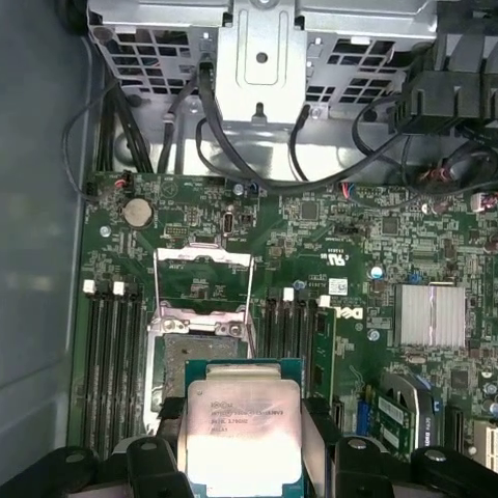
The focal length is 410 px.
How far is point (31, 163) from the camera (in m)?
0.216
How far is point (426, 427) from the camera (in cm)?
21.7
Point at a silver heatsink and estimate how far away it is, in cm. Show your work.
Pixel: (431, 314)
Endpoints: (398, 315), (465, 317)
Size in the image = √((465 - 398)² + (317 - 315)²) = 67 px
Actual size ≈ 4.6 cm
Distance from the camera = focal length × actual size / size in the image = 410 × 4.6 / 67 = 28.1 cm
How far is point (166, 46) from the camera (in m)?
0.246
